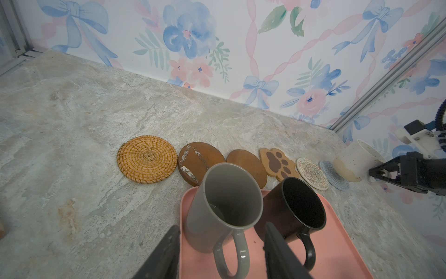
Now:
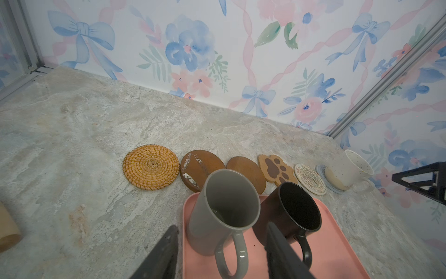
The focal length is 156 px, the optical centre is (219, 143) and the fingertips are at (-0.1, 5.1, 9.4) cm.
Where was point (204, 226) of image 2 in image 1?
[202, 222]
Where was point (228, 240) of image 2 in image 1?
[228, 238]
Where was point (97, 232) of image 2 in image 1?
[89, 228]
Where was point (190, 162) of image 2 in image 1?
[188, 155]
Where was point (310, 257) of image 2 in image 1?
[314, 256]
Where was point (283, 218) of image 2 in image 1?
[286, 214]
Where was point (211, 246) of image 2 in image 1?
[210, 243]
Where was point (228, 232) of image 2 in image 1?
[228, 230]
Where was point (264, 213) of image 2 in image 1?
[267, 209]
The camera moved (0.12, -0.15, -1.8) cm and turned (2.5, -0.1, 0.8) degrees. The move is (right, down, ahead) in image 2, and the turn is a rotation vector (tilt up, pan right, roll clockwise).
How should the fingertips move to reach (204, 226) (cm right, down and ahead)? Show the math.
Match in image 1: (202, 222)
Lens distortion: small
Corrected for the turn = (202, 222) rotated by (-2.5, 0.1, -0.8) degrees = (203, 231)
Parallax in y = 231 − 226 = 5 px, too small to triangulate
Estimated depth ≈ 20.1 cm
Right of the camera ≈ -2.0 cm
Down from the camera ≈ 10.0 cm
Offset = (right, down, depth) − fingertips = (-2.0, 10.0, 20.1) − (-0.1, 5.1, 9.4) = (-1.9, 4.9, 10.7) cm
Is that point where the fingertips would close? no
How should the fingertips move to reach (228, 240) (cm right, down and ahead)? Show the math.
Match in image 1: (228, 238)
Lens distortion: small
Corrected for the turn = (228, 238) rotated by (-2.5, 0.1, -0.8) degrees = (230, 247)
Parallax in y = 247 − 240 = 7 px, too small to triangulate
Estimated depth ≈ 20.4 cm
Right of the camera ≈ 1.1 cm
Down from the camera ≈ 11.8 cm
Offset = (right, down, depth) − fingertips = (1.1, 11.8, 20.4) − (-0.1, 5.1, 9.4) = (1.2, 6.7, 11.0) cm
Is that point where the fingertips would close? no
